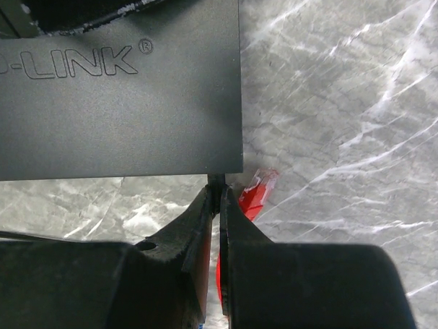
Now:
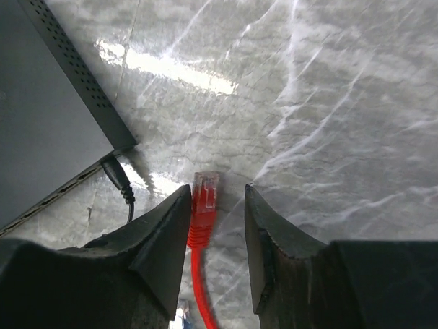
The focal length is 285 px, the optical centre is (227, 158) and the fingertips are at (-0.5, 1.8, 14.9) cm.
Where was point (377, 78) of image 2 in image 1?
out of view
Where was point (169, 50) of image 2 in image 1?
[271, 23]
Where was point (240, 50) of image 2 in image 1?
[348, 50]
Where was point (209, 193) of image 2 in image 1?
[268, 191]
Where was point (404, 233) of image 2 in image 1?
[417, 252]
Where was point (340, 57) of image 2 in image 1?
out of view
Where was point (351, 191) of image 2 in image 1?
[391, 212]
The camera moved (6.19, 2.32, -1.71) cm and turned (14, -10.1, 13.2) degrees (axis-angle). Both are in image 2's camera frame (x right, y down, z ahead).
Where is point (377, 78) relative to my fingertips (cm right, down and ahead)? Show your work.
In image 1: out of view, so can't triangulate
Depth: about 13.8 cm
Right of the camera = (x - centre x) * depth / focal length = (377 - 227) * 13.8 / 285 = 7.3 cm
Down from the camera = (y - centre y) * depth / focal length = (78 - 158) * 13.8 / 285 = -3.9 cm
Offset = (right, down, depth) - fingertips = (7.3, -3.9, 13.8) - (-0.5, 1.8, 14.9) = (7.8, -5.7, -1.1) cm
Between the fingers? no
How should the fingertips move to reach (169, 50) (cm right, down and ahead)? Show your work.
In image 1: (271, 23)
Lens distortion: small
Without the rotation = (271, 23) rotated by (-14, 10.1, -13.2) degrees = (295, 86)
Shift in x = 295 - 169 = 126 px
Pixels from centre = 295 - 227 = 68 px
Depth = (focal length * move right - pixels from centre * move ahead) / shift = (285 * 6.19 - 68 * (-1.71)) / 126 = (1764.15 - (-116.28)) / 126 = 1880.43 / 126 = 14.9 cm
Right of the camera = (x - centre x) * depth / focal length = (169 - 227) * 14.9 / 285 = -3.0 cm
Down from the camera = (y - centre y) * depth / focal length = (50 - 158) * 14.9 / 285 = -5.6 cm
Offset = (right, down, depth) - fingertips = (-3.0, -5.6, 14.9) - (-0.5, 1.8, 14.9) = (-2.5, -7.4, 0.0) cm
Between the fingers? no
